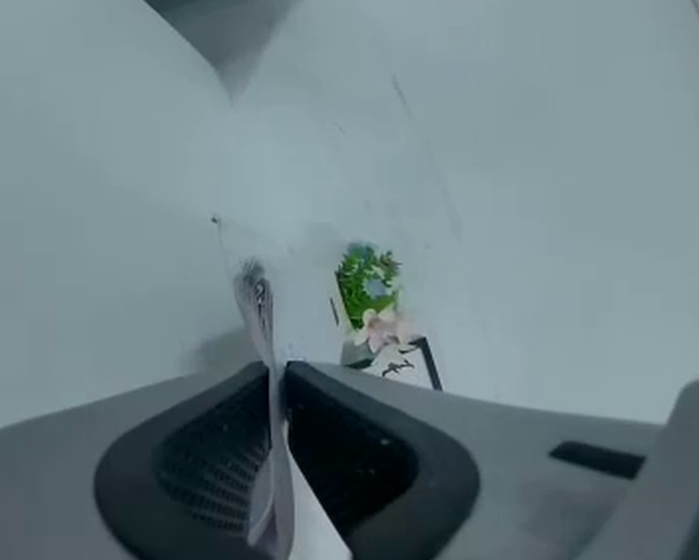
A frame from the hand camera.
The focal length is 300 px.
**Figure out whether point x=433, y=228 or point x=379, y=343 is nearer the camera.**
point x=379, y=343

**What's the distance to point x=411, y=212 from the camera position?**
568 millimetres

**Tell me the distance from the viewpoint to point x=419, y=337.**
621 millimetres

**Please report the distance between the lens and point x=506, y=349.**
651 millimetres

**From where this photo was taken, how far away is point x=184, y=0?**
422 millimetres

